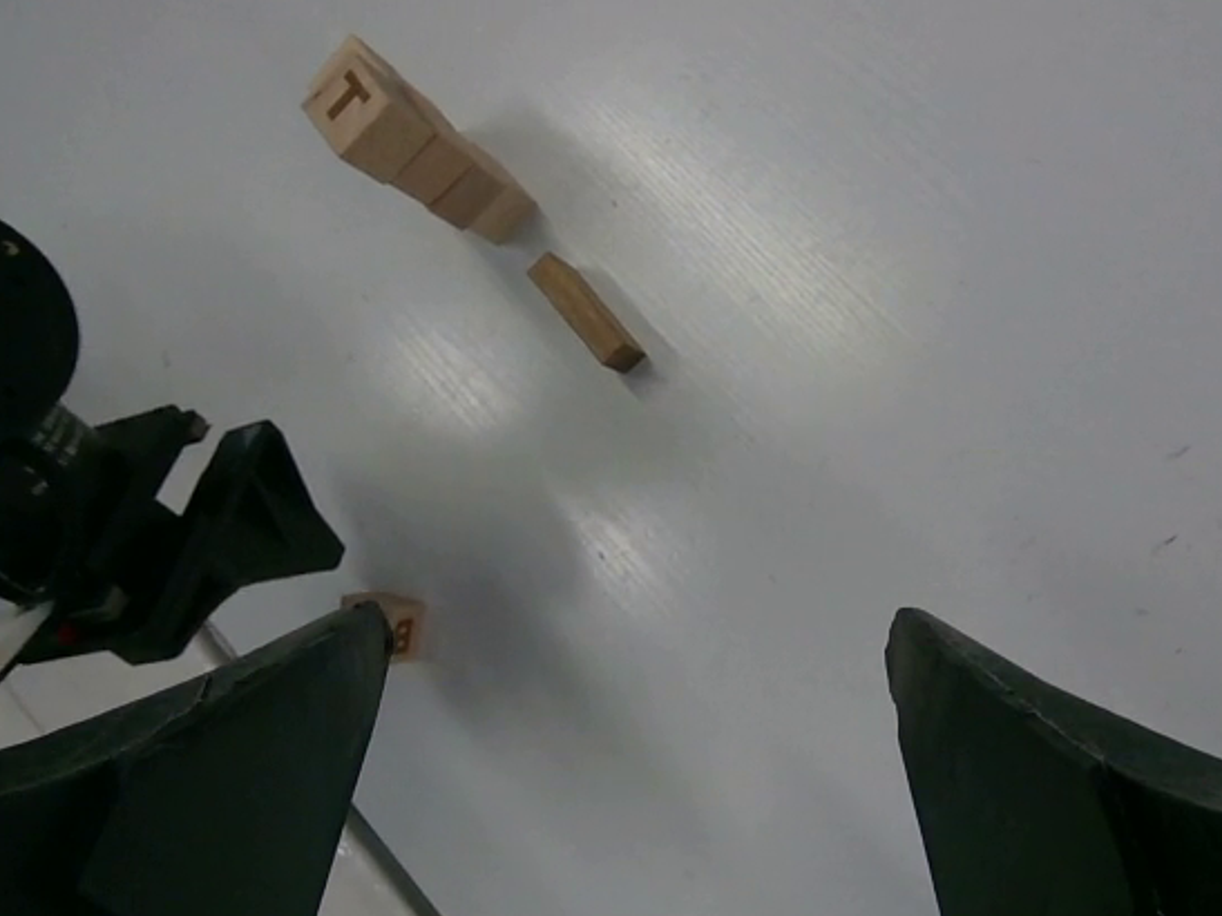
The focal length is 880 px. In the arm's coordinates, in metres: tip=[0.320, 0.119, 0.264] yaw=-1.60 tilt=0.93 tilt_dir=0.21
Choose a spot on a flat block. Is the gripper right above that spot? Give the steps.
Flat block: at (586, 313)
Where the gripper would land: (830, 570)
Error right in the picture ≈ -0.104 m
Error up in the picture ≈ 0.114 m
Picture right, in the arm's axes = (cos(yaw), sin(yaw)) = (cos(-1.60), sin(-1.60)) = (-0.029, -1.000)
Picture up, in the arm's axes = (-sin(yaw), cos(yaw)) = (1.000, -0.029)
Move = error right * picture right + error up * picture up = -0.104 * (-0.029, -1.000) + 0.114 * (1.000, -0.029) = (0.117, 0.101) m
Goal = tip + move = (0.320, 0.119) + (0.117, 0.101) = (0.437, 0.220) m
Length of the move = sqrt(0.117^2 + 0.101^2) = 0.155 m
Lined up (within 0.02 m)? 0.155 >= 0.02, so no
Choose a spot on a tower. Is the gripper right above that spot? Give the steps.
Tower: at (407, 148)
Where the gripper would land: (830, 570)
Error right in the picture ≈ -0.153 m
Error up in the picture ≈ 0.168 m
Picture right, in the arm's axes = (cos(yaw), sin(yaw)) = (cos(-1.60), sin(-1.60)) = (-0.029, -1.000)
Picture up, in the arm's axes = (-sin(yaw), cos(yaw)) = (1.000, -0.029)
Move = error right * picture right + error up * picture up = -0.153 * (-0.029, -1.000) + 0.168 * (1.000, -0.029) = (0.172, 0.148) m
Goal = tip + move = (0.320, 0.119) + (0.172, 0.148) = (0.492, 0.267) m
Length of the move = sqrt(0.172^2 + 0.148^2) = 0.227 m
Lined up (within 0.02 m)? 0.227 >= 0.02, so no
